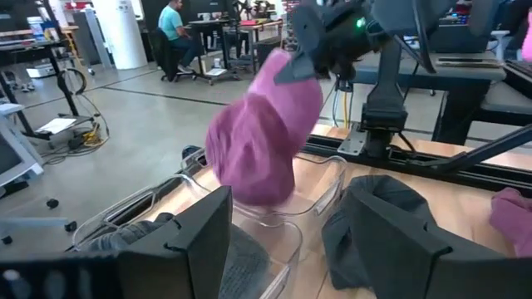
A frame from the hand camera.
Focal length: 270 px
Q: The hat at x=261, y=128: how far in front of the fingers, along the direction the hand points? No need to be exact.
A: 0.28 m
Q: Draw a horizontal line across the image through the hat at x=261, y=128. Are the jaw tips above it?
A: no
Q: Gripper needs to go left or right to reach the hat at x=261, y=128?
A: left
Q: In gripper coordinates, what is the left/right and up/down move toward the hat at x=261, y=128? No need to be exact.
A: left: 0.02 m; down: 0.04 m
